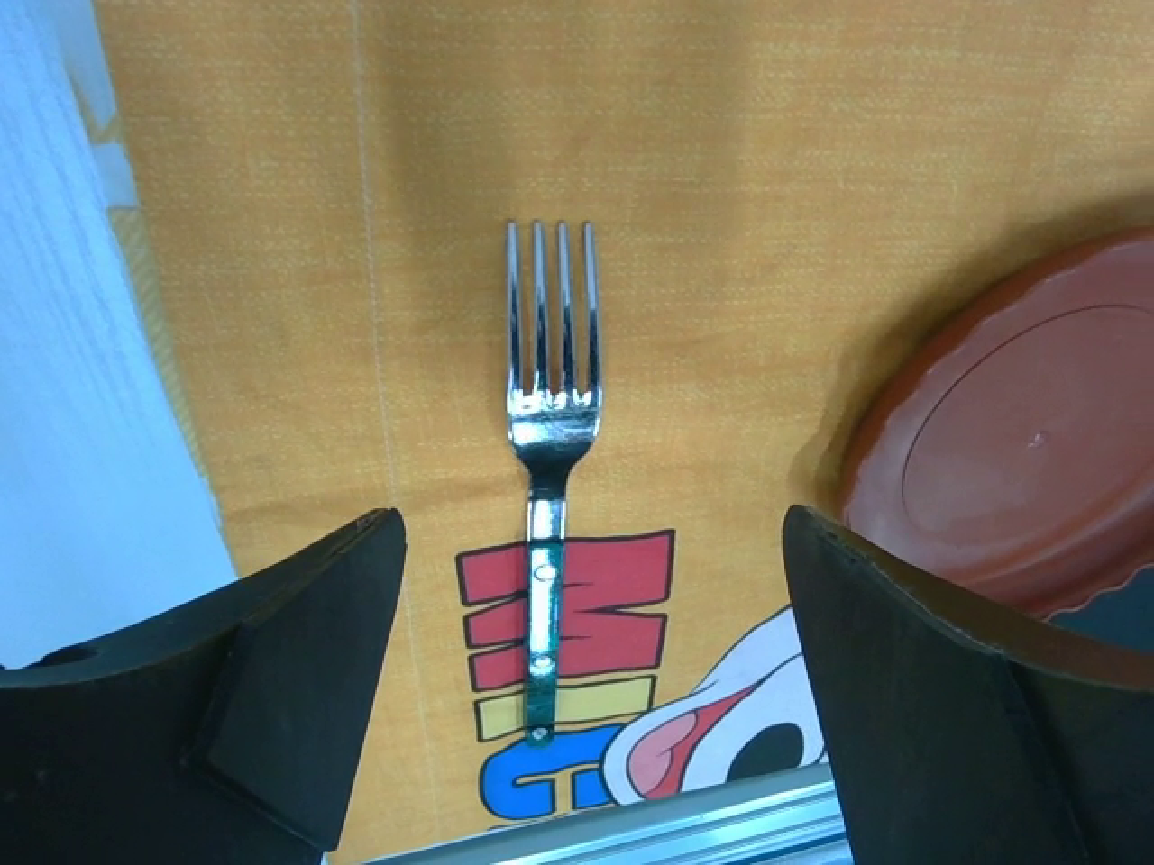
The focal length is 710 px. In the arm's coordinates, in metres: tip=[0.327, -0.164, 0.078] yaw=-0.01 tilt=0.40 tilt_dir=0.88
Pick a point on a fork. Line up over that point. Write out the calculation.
Fork: pixel (554, 424)
Spot straight below the gripper: (544, 410)
Offset right in the image ≈ 0.003 m
Offset up in the image ≈ -0.005 m
Image right, in the arm's axes = (cos(yaw), sin(yaw)) = (cos(-0.01), sin(-0.01)) = (1.000, -0.010)
Image up, in the arm's axes = (-sin(yaw), cos(yaw)) = (0.010, 1.000)
Move = offset right × image right + offset up × image up = 0.003 × (1.000, -0.010) + (-0.005) × (0.010, 1.000) = (0.003, -0.005) m
Target = tip + move = (0.327, -0.164) + (0.003, -0.005) = (0.330, -0.169) m
Distance to move = √(0.003² + (-0.005)²) = 0.006 m
Lined up before moving (within 0.02 m)? 0.006 < 0.02, so yes
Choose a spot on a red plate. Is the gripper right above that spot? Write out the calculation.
Red plate: pixel (999, 464)
Spot straight below the gripper: (544, 410)
Offset right in the image ≈ 0.169 m
Offset up in the image ≈ -0.051 m
Image right, in the arm's axes = (cos(yaw), sin(yaw)) = (cos(-0.01), sin(-0.01)) = (1.000, -0.010)
Image up, in the arm's axes = (-sin(yaw), cos(yaw)) = (0.010, 1.000)
Move = offset right × image right + offset up × image up = 0.169 × (1.000, -0.010) + (-0.051) × (0.010, 1.000) = (0.168, -0.053) m
Target = tip + move = (0.327, -0.164) + (0.168, -0.053) = (0.495, -0.217) m
Distance to move = √(0.168² + (-0.053)²) = 0.176 m
Lined up (within 0.02 m)? 0.176 ≥ 0.02, so no
